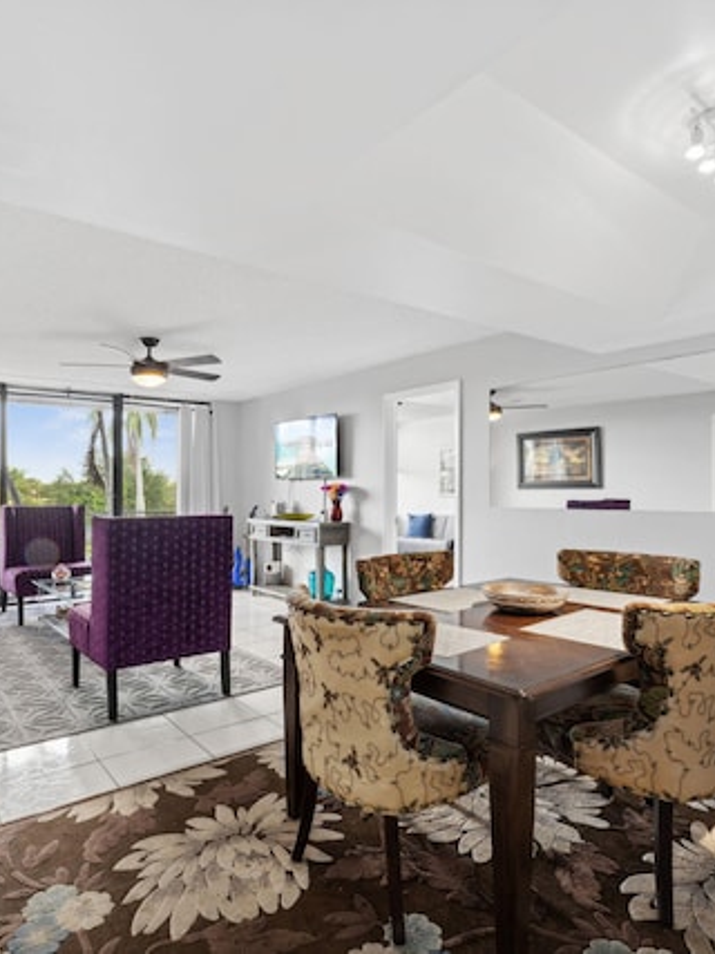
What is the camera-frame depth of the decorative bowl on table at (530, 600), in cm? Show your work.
Opposite edges: (484, 594), (567, 601)
Real size across the line of sight ≈ 31.8 cm
Size in the image = √((567 - 484)² + (601 - 594)²) = 83 px
Focal length ≈ 600 px
Depth = focal length × real size / size in the image = 600 × 31.8 / 83 = 229.9 cm
